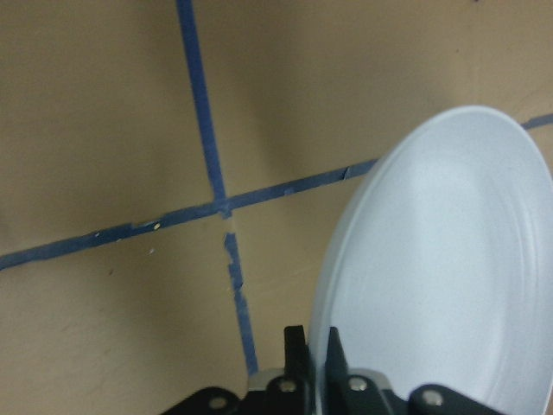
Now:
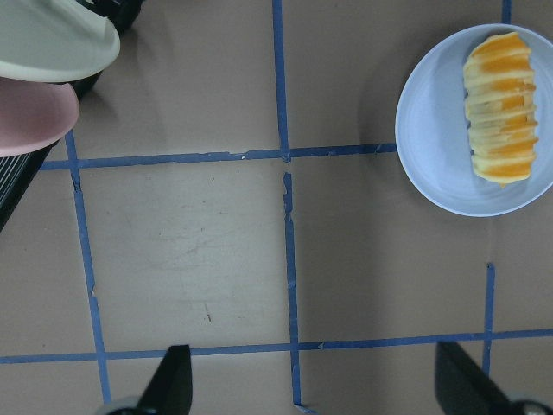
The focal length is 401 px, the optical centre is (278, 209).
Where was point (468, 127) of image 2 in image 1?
hidden
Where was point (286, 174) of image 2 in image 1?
[228, 235]
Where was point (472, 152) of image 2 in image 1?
hidden
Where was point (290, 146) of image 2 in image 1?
[229, 193]
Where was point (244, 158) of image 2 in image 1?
[158, 227]
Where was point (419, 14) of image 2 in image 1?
out of view
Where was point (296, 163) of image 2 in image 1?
[241, 217]
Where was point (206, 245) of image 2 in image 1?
[118, 371]
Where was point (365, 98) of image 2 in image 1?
[325, 105]
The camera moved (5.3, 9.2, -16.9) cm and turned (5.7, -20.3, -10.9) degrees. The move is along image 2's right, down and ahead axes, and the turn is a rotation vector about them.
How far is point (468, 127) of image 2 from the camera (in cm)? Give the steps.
Same point in image 1: hidden, so can't triangulate
Estimated depth ≈ 44.6 cm
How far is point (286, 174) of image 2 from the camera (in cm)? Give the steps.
Same point in image 1: (228, 235)
Lens distortion: small
Without the rotation = (228, 235) rotated by (-5.7, 20.3, 10.9) degrees = (363, 280)
Shift in y = 280 - 174 = 106 px
Pixels from centre = 280 - 209 = 71 px
Depth = (focal length * move down - pixels from centre * move ahead) / shift = (401 * 9.2 - 71 * (-16.9)) / 106 = (3689.2 - (-1199.9)) / 106 = 4889.1 / 106 = 46.1 cm
